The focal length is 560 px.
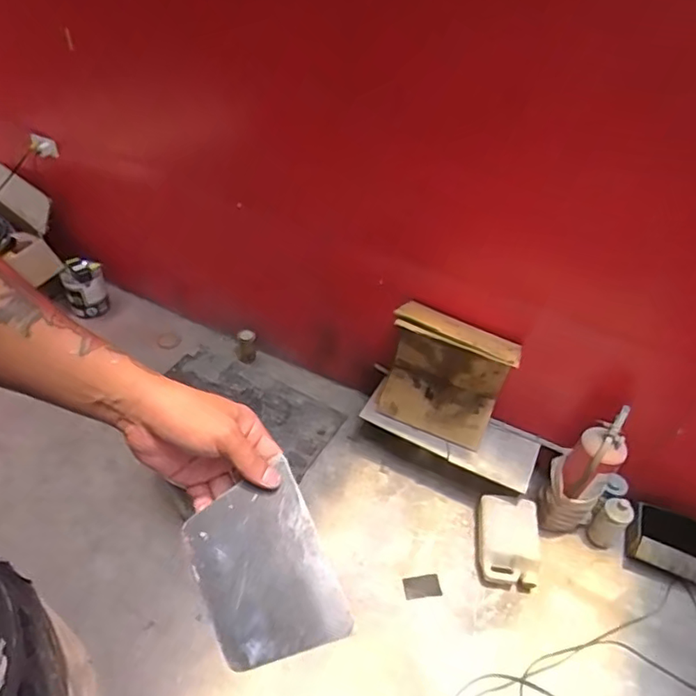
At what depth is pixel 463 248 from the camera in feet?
4.982

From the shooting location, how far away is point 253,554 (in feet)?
1.409

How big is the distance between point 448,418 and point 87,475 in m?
1.224

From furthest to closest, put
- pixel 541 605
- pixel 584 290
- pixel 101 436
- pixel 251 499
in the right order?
pixel 101 436
pixel 541 605
pixel 584 290
pixel 251 499

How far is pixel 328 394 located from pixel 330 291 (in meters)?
0.445

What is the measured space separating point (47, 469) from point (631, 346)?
184.6 centimetres

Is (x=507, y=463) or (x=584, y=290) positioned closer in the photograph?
(x=584, y=290)

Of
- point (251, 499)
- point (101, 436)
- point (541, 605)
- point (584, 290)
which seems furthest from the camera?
point (101, 436)

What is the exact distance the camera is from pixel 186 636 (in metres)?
1.571

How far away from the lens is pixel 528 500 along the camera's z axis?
1880 millimetres

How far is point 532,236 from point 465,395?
0.723 metres

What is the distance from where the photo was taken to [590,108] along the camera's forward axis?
0.758 metres

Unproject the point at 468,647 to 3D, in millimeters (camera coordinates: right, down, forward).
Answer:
(352, 878, 1640)

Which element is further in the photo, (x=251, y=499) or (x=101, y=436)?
(x=101, y=436)

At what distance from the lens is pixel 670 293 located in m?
1.385

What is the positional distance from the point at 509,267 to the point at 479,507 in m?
0.853

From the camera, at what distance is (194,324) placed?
2.309m

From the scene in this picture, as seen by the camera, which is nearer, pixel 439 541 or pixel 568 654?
pixel 568 654

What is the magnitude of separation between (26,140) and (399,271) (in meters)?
1.519

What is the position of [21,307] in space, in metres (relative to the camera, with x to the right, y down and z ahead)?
(-0.225, -0.028, 0.386)

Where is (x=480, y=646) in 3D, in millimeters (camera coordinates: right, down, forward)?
(390, 878, 1645)

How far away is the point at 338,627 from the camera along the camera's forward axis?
0.418 m

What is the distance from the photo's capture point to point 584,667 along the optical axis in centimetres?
159.2
